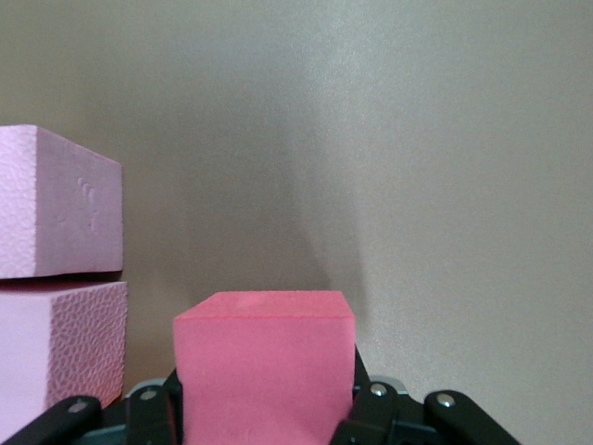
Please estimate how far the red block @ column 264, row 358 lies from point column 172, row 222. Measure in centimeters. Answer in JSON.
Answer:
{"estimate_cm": 11.1}
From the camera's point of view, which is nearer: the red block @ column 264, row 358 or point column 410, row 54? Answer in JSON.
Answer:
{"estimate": "red block @ column 264, row 358"}
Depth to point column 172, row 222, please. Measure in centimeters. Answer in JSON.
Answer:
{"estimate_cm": 19.8}
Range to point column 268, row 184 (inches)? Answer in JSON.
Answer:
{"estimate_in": 7.8}
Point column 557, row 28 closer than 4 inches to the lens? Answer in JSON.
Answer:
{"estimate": false}
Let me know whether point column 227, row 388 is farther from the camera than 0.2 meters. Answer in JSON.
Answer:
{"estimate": false}
